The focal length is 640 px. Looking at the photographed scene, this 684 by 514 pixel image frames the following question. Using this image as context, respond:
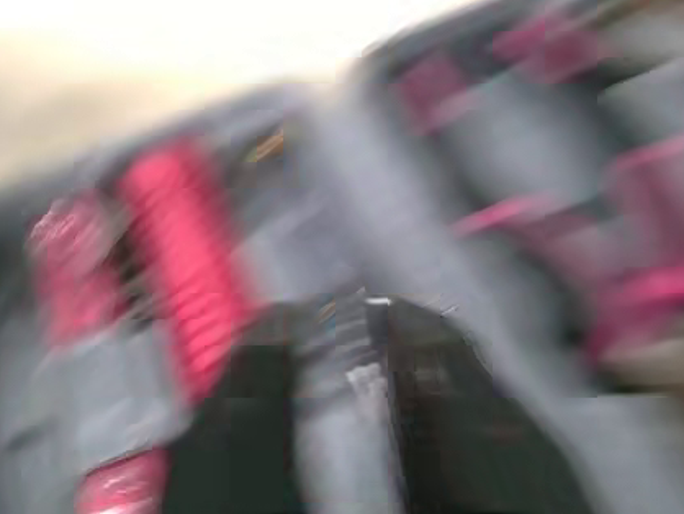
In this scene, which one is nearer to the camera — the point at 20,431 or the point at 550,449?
the point at 550,449

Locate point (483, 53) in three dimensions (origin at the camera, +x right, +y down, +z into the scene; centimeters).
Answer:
(4.0, -5.8, 18.8)

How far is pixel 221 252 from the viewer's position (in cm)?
15.4

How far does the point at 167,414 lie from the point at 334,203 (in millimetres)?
65

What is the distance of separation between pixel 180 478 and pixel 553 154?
13.0 centimetres

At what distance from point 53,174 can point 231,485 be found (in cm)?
13.7

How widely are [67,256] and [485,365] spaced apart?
0.122 metres

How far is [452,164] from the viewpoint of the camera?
16.3cm

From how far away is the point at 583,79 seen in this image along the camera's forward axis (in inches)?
6.88

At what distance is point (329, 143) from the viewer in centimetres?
16.8

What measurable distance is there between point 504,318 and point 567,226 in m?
0.028

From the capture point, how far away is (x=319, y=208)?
163mm

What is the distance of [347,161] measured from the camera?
164 mm

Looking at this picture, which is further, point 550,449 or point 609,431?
point 609,431

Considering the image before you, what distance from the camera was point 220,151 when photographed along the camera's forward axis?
0.175 m

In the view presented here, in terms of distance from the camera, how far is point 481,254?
0.144 meters

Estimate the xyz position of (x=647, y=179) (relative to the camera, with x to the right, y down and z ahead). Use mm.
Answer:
(68, -17, 149)

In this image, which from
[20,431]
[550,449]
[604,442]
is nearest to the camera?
[550,449]

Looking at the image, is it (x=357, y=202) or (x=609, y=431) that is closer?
(x=609, y=431)

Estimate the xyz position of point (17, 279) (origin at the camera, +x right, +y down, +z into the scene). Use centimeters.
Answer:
(-9.0, 0.6, 16.9)

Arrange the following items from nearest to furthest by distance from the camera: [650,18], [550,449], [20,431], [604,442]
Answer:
[550,449], [604,442], [20,431], [650,18]

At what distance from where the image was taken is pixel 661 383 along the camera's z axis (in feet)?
0.407
